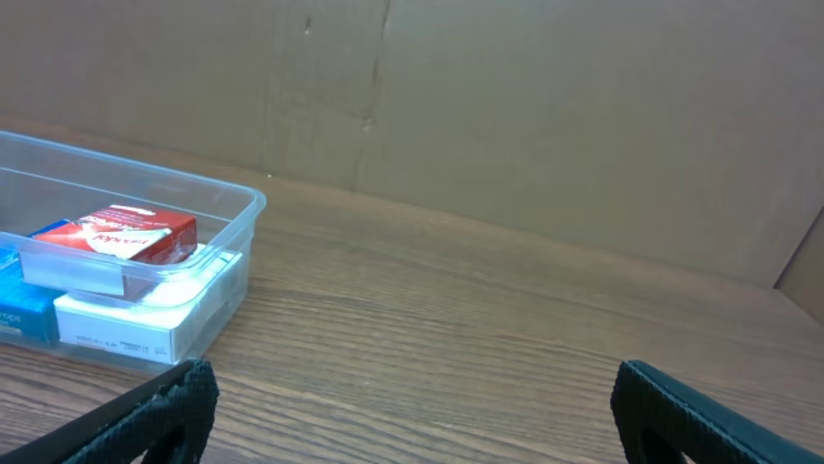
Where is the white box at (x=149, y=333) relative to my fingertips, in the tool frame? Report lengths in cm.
The gripper should go 17.1cm to the left, 10.4cm down and 14.7cm forward.

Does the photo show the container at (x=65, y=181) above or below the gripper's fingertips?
In the photo, the container at (x=65, y=181) is above the gripper's fingertips.

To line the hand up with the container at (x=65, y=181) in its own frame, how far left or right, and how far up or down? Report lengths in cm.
You'd move 30.8cm to the left and 4.2cm down.

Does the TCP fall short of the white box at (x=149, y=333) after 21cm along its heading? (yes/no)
no

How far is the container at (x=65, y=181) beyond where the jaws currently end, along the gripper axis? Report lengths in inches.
That'd be 11.0in.

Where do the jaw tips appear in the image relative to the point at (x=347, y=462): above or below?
The jaw tips appear above the point at (x=347, y=462) in the image.

